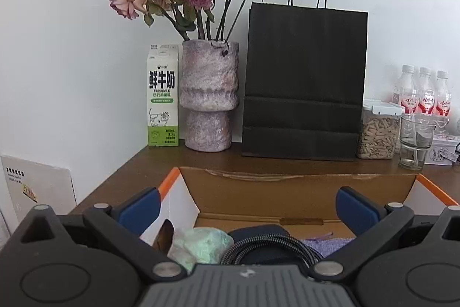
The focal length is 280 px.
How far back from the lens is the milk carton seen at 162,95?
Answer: Roughly 597 millimetres.
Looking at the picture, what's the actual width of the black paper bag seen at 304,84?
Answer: 252 millimetres or so.
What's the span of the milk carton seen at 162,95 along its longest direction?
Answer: I'd say 236 millimetres.
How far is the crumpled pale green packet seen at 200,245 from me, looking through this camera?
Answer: About 209 millimetres from the camera.
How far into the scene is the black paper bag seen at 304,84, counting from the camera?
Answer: Depth: 564 millimetres.
